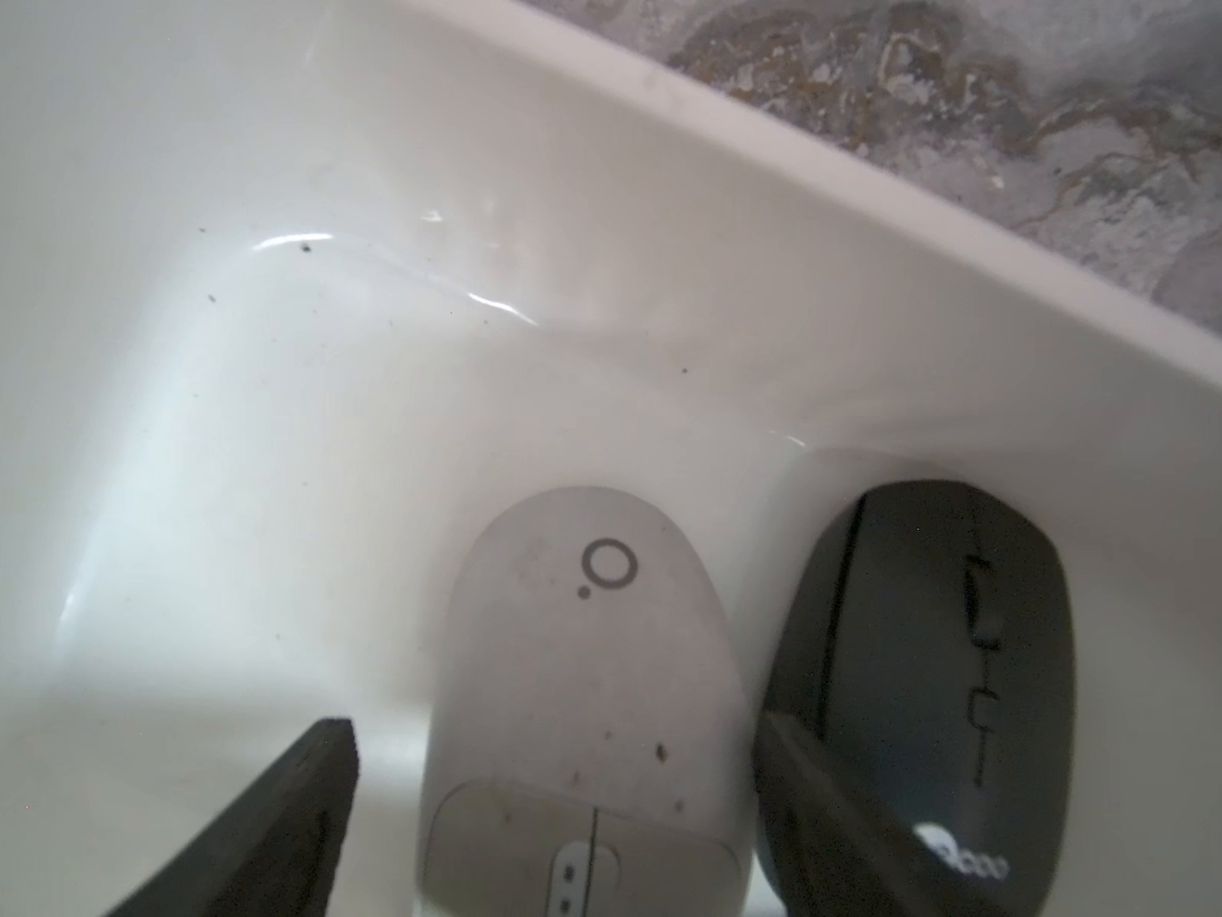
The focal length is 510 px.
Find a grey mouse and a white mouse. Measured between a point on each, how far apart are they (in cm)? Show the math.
Grey mouse: at (921, 670), depth ≈ 10.5 cm
White mouse: at (585, 804), depth ≈ 7.8 cm
Difference across the image ≈ 7.1 cm
Depth difference = 10.5 - 7.8 = 2.7 cm
Total distance = √(difference across the image² + depth difference²) = √(7.1² + 2.7²) = 7.6 cm
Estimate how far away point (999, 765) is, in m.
0.10
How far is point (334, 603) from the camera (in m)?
0.12
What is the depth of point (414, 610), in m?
0.12
